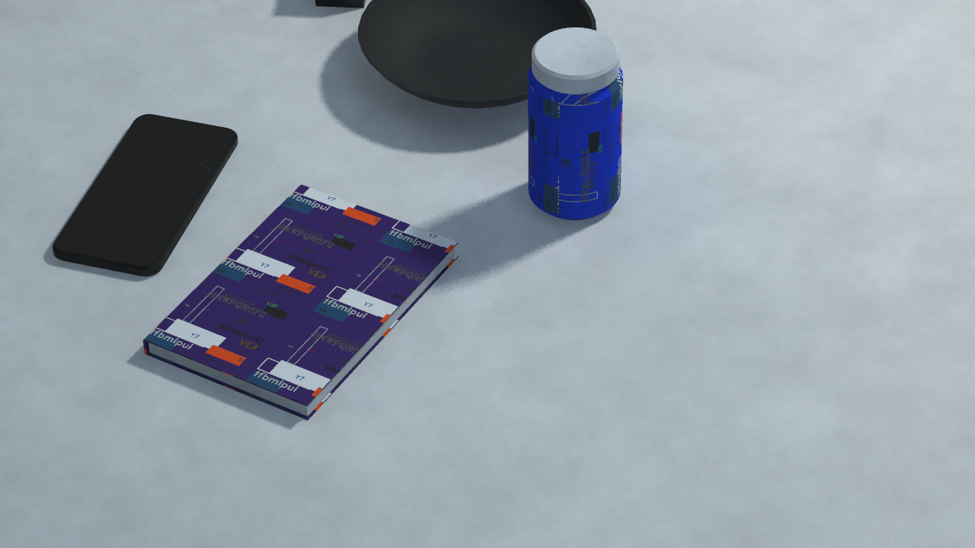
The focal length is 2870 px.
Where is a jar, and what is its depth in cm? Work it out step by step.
Location: (574, 123)
Edges: (575, 27), (575, 219)
Apparent span = 219 − 27 = 192 px
Real span ≈ 12.9 cm
Distance = focal length × real span ÷ apparent span = 2870 × 12.9 ÷ 192 = 192.8 cm
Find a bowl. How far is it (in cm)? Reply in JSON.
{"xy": [463, 46], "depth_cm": 205.7}
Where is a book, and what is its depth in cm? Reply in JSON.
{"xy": [302, 301], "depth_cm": 183.3}
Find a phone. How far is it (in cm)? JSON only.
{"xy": [145, 195], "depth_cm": 192.4}
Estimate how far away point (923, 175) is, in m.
1.94
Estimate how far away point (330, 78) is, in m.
2.04
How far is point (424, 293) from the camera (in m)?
1.86
